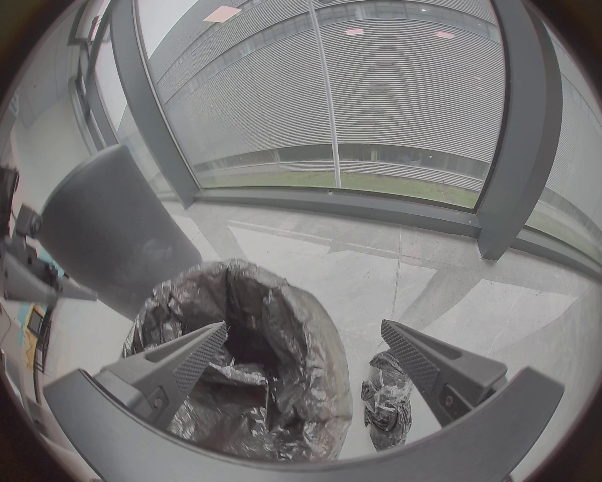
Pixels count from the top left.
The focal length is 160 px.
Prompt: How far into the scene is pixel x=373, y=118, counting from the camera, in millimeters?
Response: 359 millimeters.

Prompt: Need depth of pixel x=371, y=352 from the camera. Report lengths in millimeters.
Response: 257 millimeters.

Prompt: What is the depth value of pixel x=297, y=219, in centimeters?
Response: 56.5 centimeters.

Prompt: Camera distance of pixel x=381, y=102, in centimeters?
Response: 31.7 centimeters.

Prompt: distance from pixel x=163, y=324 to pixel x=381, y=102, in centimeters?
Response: 63.1 centimeters.

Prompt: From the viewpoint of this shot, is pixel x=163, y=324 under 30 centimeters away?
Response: Yep.

